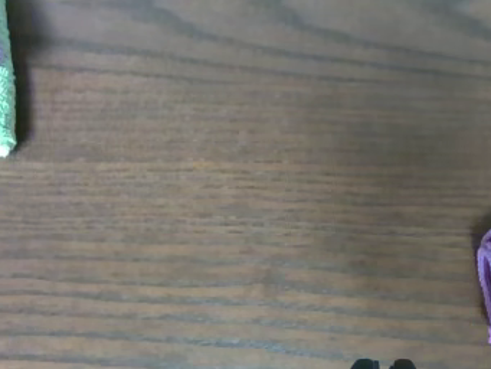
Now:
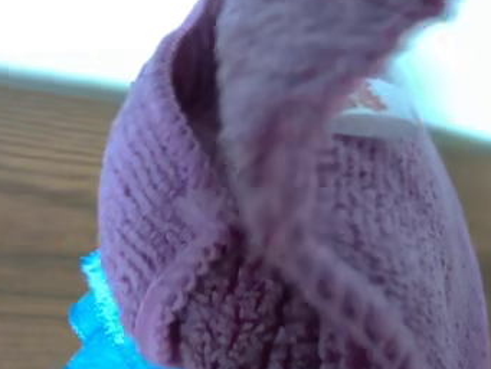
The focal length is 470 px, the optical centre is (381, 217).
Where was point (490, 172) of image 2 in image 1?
out of view
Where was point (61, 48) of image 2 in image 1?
out of view
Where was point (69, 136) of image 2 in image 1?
out of view
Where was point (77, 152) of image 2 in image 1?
out of view
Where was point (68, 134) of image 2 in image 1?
out of view
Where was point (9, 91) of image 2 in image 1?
out of view
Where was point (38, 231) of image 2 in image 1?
out of view
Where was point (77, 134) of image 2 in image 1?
out of view
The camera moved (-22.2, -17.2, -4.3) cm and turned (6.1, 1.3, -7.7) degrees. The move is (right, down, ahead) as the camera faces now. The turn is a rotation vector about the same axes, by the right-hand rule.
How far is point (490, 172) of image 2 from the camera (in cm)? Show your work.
In image 1: out of view, so can't triangulate
Depth ≈ 37.5 cm
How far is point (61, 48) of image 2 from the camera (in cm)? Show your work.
In image 1: out of view, so can't triangulate
Depth ≈ 35.3 cm
